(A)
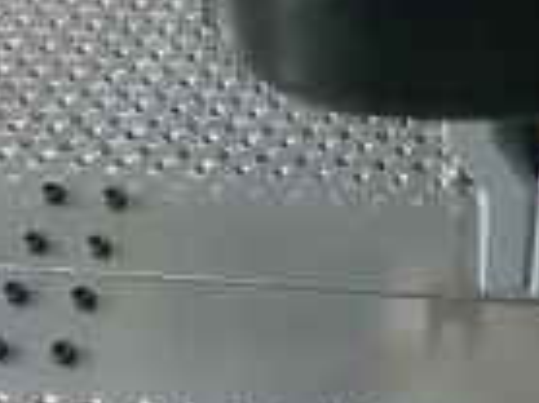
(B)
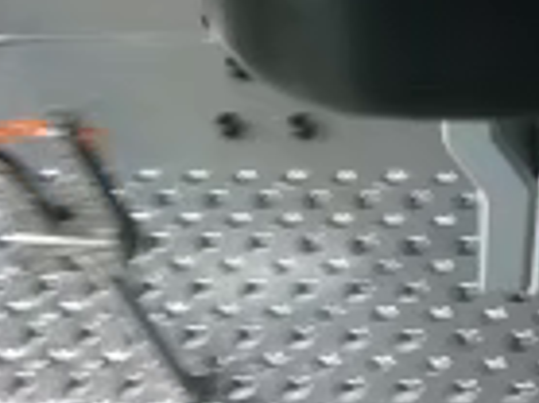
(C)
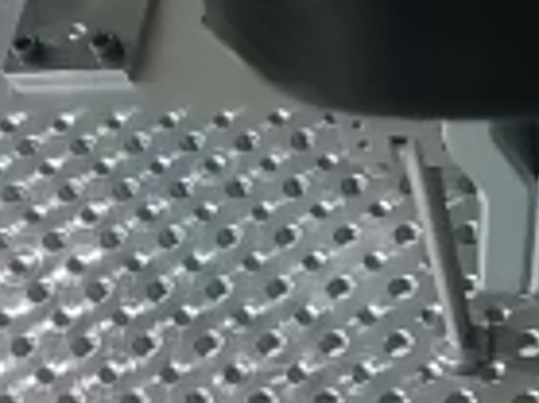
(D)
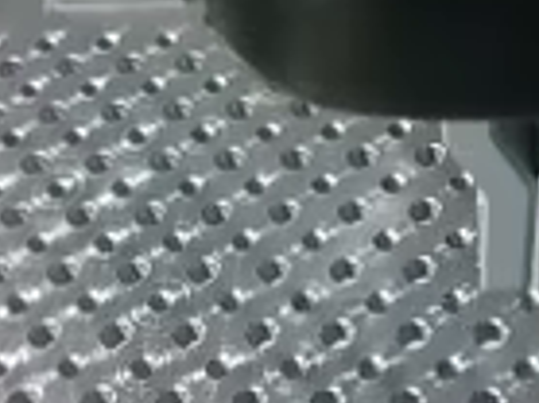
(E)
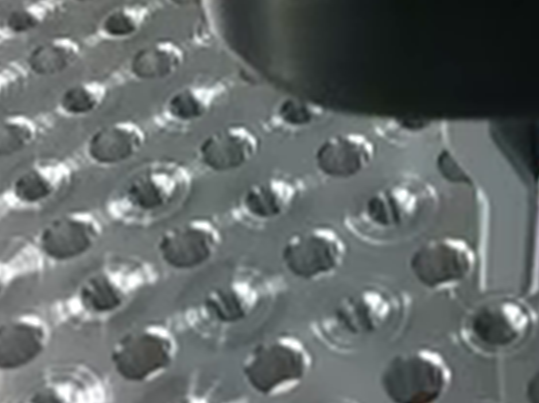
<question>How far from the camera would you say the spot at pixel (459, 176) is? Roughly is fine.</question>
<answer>18 centimetres</answer>
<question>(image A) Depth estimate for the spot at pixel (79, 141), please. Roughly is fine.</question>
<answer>62 centimetres</answer>
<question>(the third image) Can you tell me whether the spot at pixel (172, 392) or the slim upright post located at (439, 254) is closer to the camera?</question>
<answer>The slim upright post located at (439, 254)</answer>
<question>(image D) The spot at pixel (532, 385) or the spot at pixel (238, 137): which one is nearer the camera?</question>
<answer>The spot at pixel (532, 385)</answer>
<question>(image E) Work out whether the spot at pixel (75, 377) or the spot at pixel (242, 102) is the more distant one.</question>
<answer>The spot at pixel (242, 102)</answer>
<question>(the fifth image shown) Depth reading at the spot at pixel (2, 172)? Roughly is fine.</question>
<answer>21 centimetres</answer>
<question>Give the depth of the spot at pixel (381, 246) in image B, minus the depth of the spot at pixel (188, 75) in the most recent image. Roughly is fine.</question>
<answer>24 centimetres</answer>
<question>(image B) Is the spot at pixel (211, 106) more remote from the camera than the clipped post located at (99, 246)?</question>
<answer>Yes</answer>
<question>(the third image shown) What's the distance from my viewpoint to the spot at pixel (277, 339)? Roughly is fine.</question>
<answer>37 centimetres</answer>
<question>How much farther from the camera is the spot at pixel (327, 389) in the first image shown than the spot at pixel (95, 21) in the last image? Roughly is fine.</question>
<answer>28 centimetres</answer>
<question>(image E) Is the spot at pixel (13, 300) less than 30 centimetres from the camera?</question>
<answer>Yes</answer>
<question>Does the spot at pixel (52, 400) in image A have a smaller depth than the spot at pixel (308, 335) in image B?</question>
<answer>No</answer>
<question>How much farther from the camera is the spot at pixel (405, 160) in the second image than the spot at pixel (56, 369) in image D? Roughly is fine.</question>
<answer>14 centimetres</answer>
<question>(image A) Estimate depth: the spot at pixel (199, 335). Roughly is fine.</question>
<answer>54 centimetres</answer>
